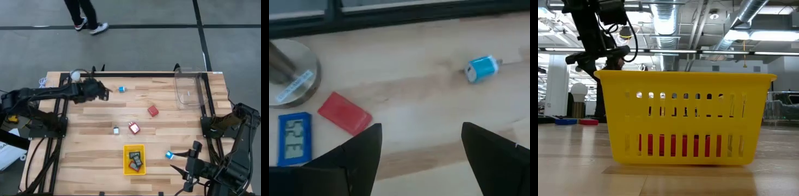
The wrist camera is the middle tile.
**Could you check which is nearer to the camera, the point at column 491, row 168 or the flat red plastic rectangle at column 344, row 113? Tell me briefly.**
Pretty sure it's the point at column 491, row 168.

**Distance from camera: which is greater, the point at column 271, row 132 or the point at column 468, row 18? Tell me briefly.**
The point at column 468, row 18, it's more distant.

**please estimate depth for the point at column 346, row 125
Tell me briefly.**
0.234 meters.

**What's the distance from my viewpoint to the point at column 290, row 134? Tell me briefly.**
Close to 0.226 meters.

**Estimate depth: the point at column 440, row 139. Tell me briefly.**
It's roughly 0.245 meters from the lens.

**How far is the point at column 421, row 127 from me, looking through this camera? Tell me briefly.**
That's 0.250 meters.

